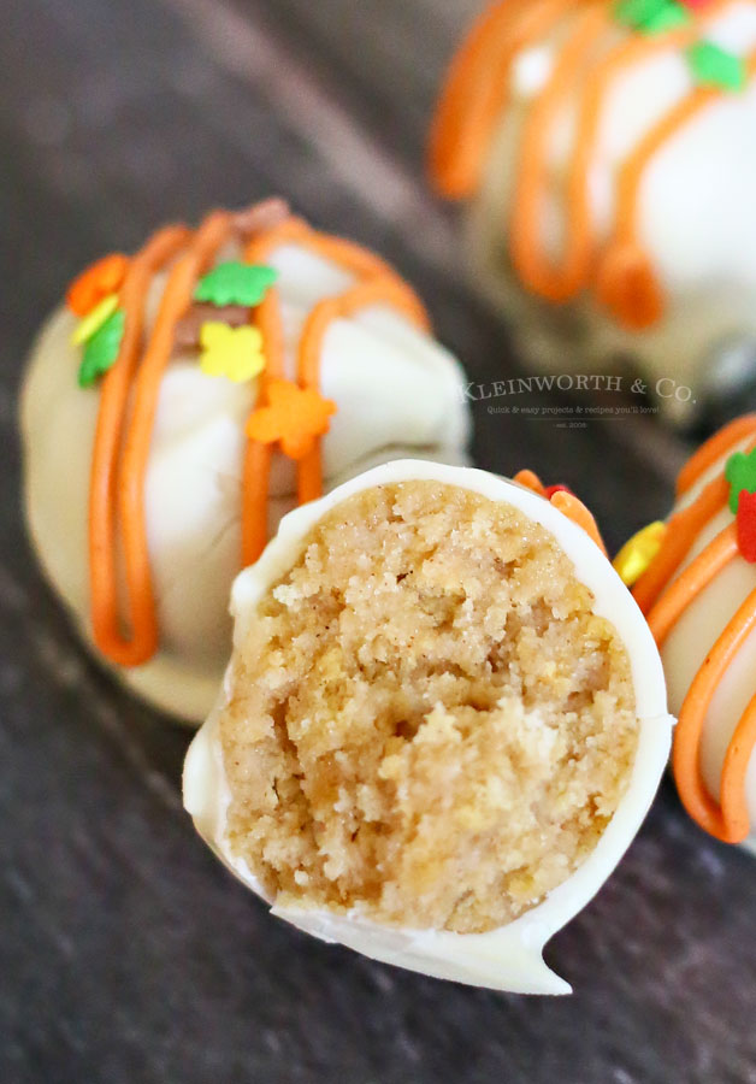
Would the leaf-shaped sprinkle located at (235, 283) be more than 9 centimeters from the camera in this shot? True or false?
true
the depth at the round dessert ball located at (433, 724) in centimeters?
about 10.3 centimeters
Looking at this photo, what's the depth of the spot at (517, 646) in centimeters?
about 10.6 centimeters
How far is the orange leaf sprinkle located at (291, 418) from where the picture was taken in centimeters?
about 11.9 centimeters
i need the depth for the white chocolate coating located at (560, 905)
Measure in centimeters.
about 10.4 centimeters
